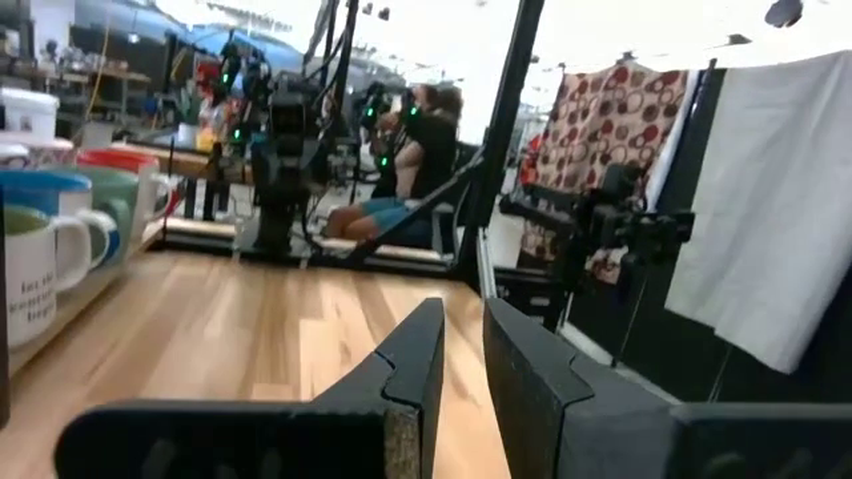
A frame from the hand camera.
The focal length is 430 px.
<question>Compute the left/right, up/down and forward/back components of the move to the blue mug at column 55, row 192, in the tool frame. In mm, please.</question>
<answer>left: 328 mm, down: 27 mm, forward: 257 mm</answer>
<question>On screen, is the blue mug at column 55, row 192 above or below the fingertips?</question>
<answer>above</answer>
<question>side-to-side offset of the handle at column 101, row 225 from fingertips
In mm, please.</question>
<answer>left: 307 mm</answer>
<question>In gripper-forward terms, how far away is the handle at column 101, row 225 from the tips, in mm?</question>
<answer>roughly 271 mm</answer>
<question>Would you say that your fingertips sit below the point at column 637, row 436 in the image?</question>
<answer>no</answer>
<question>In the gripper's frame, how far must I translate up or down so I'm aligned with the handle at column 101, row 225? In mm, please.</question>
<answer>down: 61 mm</answer>
